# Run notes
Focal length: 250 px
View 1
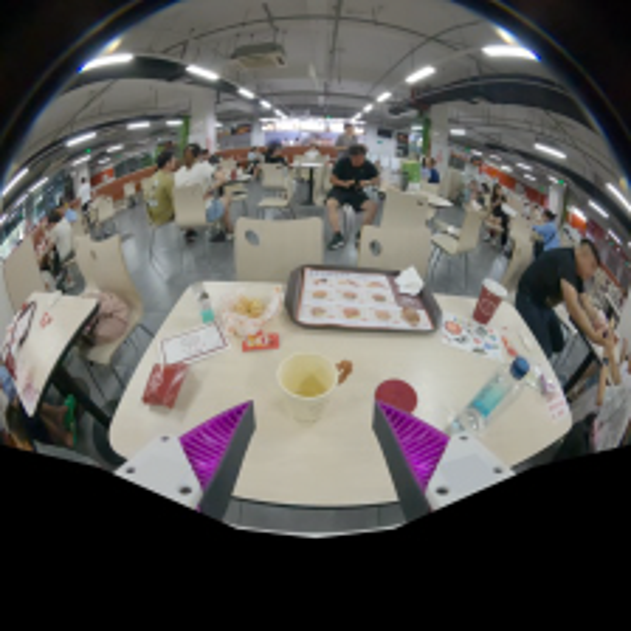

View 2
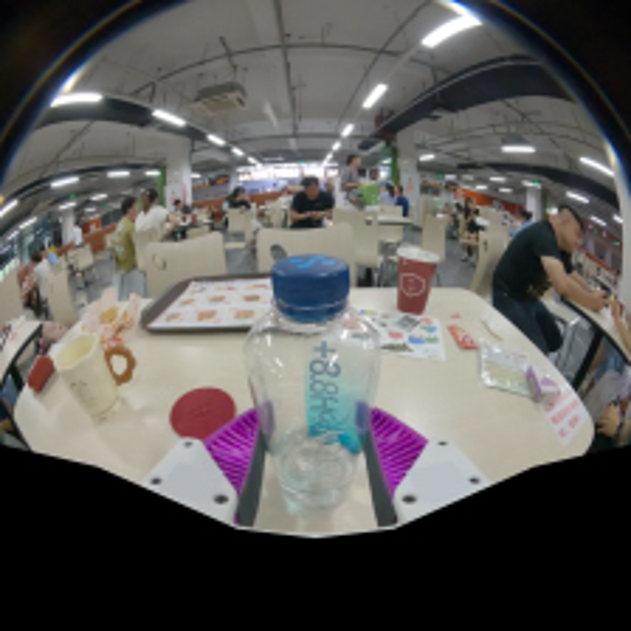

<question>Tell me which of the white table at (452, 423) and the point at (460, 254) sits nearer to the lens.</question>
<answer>the white table at (452, 423)</answer>
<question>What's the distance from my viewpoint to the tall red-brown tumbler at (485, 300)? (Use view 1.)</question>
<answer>~60.6 cm</answer>
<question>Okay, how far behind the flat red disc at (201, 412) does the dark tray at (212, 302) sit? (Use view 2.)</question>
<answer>~27.0 cm</answer>
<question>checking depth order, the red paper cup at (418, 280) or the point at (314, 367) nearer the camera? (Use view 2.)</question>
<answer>the point at (314, 367)</answer>
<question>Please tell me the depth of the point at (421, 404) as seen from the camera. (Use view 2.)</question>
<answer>~28.0 cm</answer>
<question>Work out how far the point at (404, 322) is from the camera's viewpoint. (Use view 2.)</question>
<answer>~46.4 cm</answer>
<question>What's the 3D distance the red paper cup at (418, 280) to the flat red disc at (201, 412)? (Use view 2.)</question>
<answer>~43.5 cm</answer>
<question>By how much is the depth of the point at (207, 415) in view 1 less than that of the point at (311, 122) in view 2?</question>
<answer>478.3 cm</answer>
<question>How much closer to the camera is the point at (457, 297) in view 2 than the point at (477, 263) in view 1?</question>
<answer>226.8 cm</answer>
